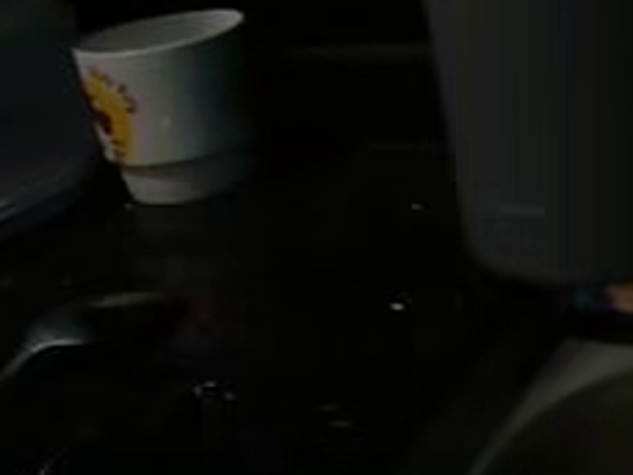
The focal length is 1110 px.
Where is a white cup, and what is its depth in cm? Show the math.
Pixel: (161, 75)
Edges: (97, 118), (242, 100)
Apparent span = sqrt((242 - 97)^2 + (118 - 100)^2) = 146 px
True span ≈ 7.3 cm
Depth = focal length * true span / apparent span = 1110 * 7.3 / 146 = 55.5 cm
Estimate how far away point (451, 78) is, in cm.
41.7
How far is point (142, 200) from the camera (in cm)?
57.7
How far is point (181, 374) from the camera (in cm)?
40.4
